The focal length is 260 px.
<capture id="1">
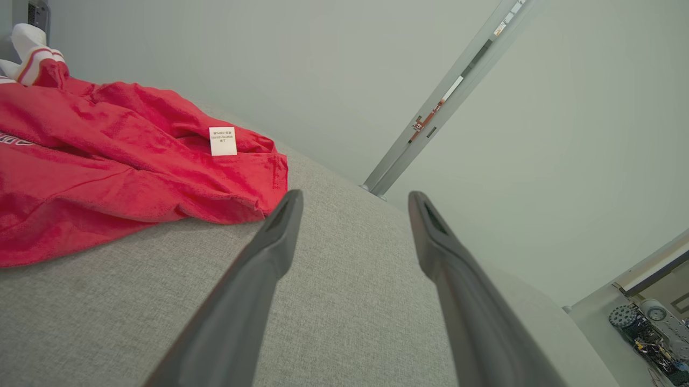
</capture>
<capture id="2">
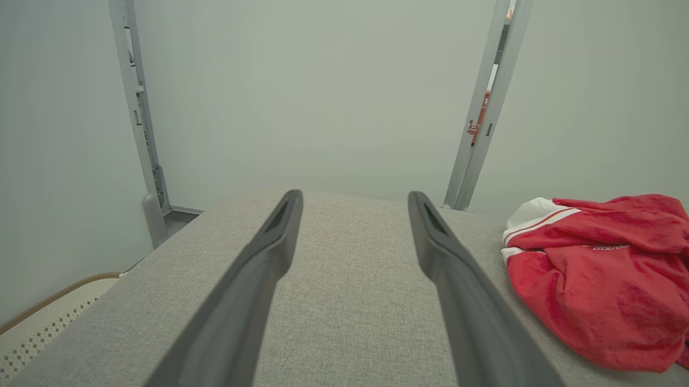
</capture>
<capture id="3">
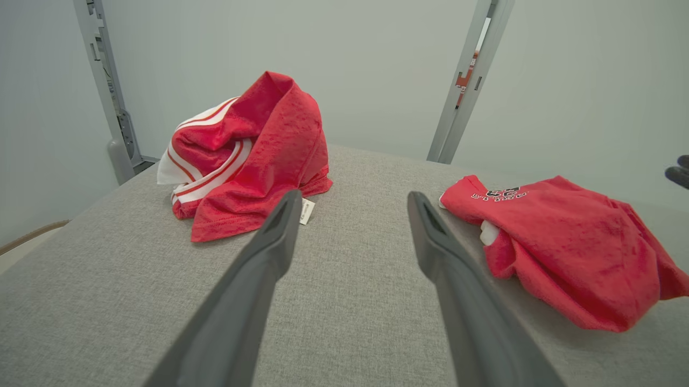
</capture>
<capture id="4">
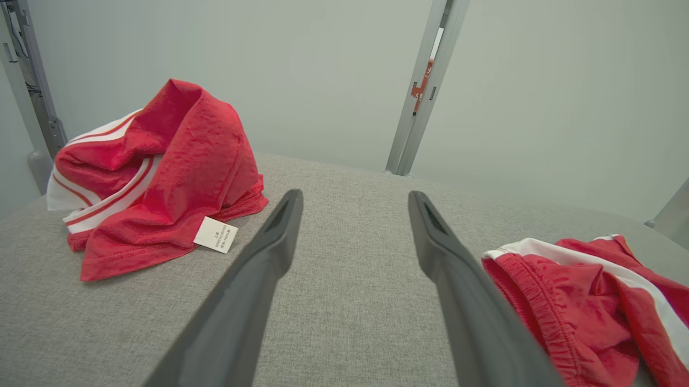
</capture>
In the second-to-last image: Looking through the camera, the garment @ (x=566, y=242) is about 207 mm away.
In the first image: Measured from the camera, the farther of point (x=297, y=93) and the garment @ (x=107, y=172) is point (x=297, y=93).
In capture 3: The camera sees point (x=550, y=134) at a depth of 712 mm.
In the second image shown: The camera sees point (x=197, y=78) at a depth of 749 mm.
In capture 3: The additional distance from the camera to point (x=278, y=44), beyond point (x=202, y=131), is 412 mm.
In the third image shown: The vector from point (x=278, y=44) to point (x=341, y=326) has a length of 685 mm.
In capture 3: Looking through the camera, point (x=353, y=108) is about 734 mm away.
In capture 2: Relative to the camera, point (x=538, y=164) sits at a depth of 717 mm.
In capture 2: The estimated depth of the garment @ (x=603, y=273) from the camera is 234 mm.
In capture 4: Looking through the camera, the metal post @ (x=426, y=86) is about 672 mm away.
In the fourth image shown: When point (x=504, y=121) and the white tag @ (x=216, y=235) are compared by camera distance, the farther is point (x=504, y=121).
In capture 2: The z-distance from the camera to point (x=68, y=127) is 469 mm.
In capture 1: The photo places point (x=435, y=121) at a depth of 700 mm.
